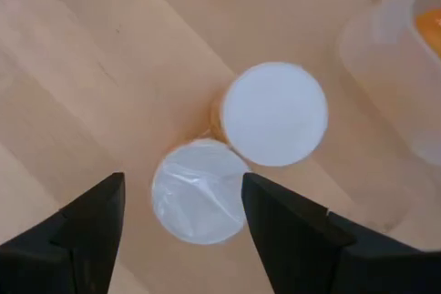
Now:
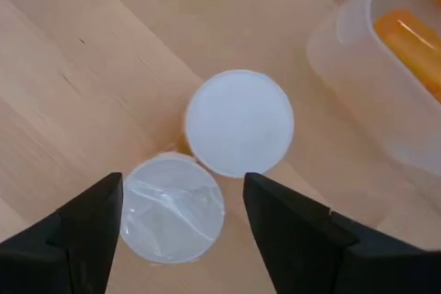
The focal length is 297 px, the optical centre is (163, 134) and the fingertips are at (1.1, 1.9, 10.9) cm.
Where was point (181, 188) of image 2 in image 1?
[214, 173]
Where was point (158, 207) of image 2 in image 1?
[192, 190]
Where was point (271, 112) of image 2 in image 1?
[305, 105]
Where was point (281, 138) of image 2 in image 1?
[314, 128]
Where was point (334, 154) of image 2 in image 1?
[360, 149]
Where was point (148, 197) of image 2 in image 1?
[184, 180]
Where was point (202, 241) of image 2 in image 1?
[232, 224]
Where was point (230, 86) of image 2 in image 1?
[268, 77]
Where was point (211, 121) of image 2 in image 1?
[248, 111]
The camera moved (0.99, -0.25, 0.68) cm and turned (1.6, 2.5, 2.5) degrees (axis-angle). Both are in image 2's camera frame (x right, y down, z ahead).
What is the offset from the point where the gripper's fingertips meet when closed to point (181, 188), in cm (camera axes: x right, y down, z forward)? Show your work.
Same point in image 1: (214, 173)
Lens distortion: small
Without the rotation = (214, 173) rotated by (-1.6, -2.5, -2.5) degrees = (203, 179)
Disparity in x = 203 − 181 = 22 px
Pixels from centre = 203 − 163 = 40 px
Depth = (focal length × move right − pixels from centre × move ahead) / disparity = (297 × 0.99 − 40 × 0.68) / 22 = (294.03 − 27.2) / 22 = 266.83 / 22 = 12.1 cm
Right of the camera = (x − centre x) × depth / focal length = (181 − 163) × 12.1 / 297 = 0.7 cm
Down from the camera = (y − centre y) × depth / focal length = (188 − 134) × 12.1 / 297 = 2.2 cm
From the fingertips = (right, down, depth) − fingertips = (0.7, 2.2, 12.1) − (1.1, 1.9, 10.9) = (-0.4, 0.3, 1.2) cm
Would closing now pinch that exact spot? maybe
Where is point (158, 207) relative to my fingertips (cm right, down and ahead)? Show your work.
Same point in image 1: (192, 190)
Lens distortion: small
Without the rotation = (192, 190) rotated by (-1.6, -2.5, -2.5) degrees = (182, 197)
Disparity in x = 182 − 158 = 24 px
Pixels from centre = 182 − 163 = 19 px
Depth = (focal length × move right − pixels from centre × move ahead) / disparity = (297 × 0.99 − 19 × 0.68) / 24 = (294.03 − 12.92) / 24 = 281.11 / 24 = 11.7 cm
Right of the camera = (x − centre x) × depth / focal length = (158 − 163) × 11.7 / 297 = -0.2 cm
Down from the camera = (y − centre y) × depth / focal length = (207 − 134) × 11.7 / 297 = 2.9 cm
From the fingertips = (right, down, depth) − fingertips = (-0.2, 2.9, 11.7) − (1.1, 1.9, 10.9) = (-1.3, 1.0, 0.8) cm
Would closing now pinch that exact spot? maybe
